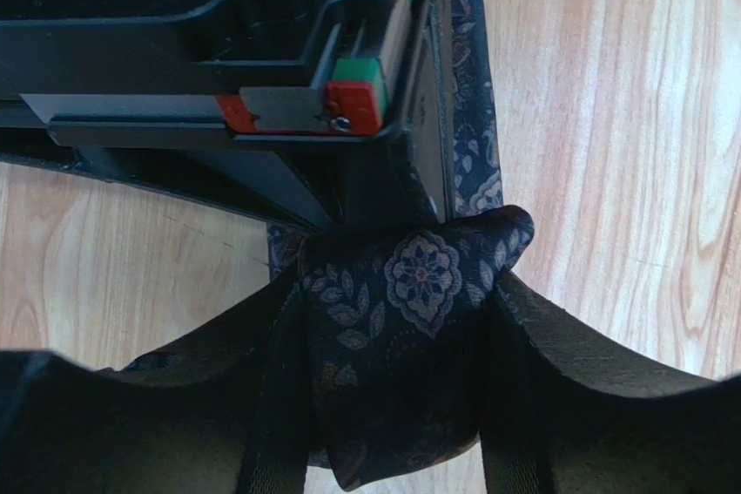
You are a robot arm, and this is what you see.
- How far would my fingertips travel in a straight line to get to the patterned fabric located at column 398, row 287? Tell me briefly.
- Approximately 0.042 metres.
